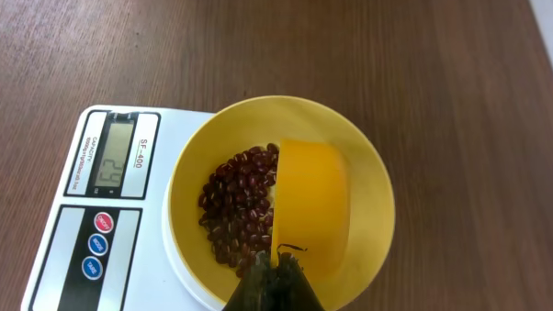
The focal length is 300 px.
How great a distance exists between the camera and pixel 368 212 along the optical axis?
172mm

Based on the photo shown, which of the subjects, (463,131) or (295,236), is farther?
(463,131)

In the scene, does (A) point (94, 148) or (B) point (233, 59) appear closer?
(A) point (94, 148)

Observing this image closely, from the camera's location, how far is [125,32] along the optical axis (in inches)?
10.91

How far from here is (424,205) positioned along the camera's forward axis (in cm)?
26.3

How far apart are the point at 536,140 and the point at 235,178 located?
326mm

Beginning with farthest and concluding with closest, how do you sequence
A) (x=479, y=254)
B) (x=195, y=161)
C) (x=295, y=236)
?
(x=479, y=254), (x=195, y=161), (x=295, y=236)

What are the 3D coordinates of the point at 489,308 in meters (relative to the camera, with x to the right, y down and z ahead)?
(0.173, 0.125, 0.239)

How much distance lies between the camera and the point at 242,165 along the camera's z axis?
198 millimetres

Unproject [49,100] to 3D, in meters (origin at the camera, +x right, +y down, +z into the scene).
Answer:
(-0.185, -0.045, 0.242)

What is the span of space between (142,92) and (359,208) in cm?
20.3

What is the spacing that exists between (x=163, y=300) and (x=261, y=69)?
209 millimetres

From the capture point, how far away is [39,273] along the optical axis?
18.4 centimetres

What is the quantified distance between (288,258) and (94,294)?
0.523ft

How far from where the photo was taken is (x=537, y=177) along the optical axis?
0.29m

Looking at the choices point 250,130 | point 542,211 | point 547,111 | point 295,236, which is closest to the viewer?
point 295,236

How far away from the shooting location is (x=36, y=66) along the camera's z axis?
251 mm

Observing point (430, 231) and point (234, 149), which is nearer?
point (234, 149)

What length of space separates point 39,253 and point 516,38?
52.9 cm

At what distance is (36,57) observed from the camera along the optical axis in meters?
0.25

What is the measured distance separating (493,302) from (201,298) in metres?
0.23

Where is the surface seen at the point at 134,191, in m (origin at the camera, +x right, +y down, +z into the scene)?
(-0.098, 0.025, 0.206)

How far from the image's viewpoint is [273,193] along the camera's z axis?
19.8 centimetres
